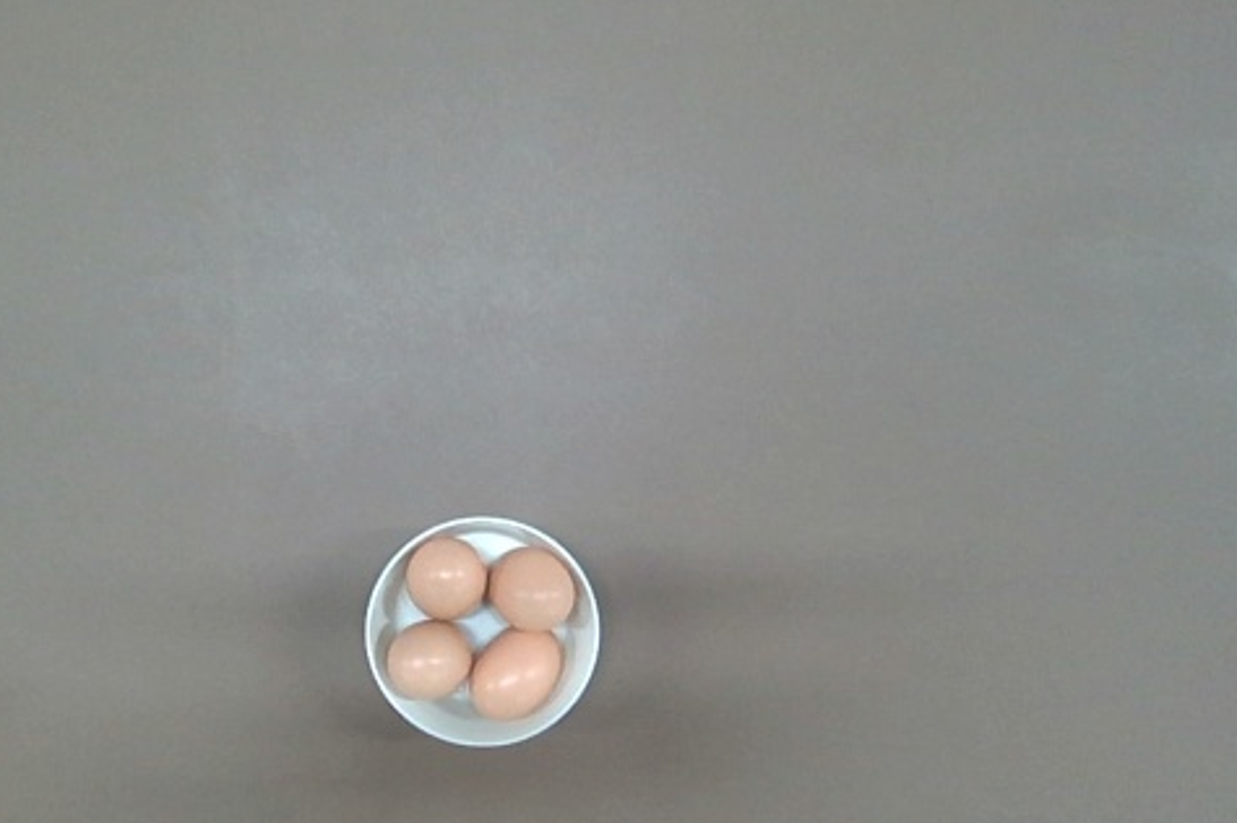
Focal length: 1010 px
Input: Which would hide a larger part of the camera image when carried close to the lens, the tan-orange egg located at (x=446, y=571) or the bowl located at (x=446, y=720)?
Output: The bowl
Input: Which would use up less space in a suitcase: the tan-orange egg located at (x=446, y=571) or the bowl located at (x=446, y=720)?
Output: The tan-orange egg
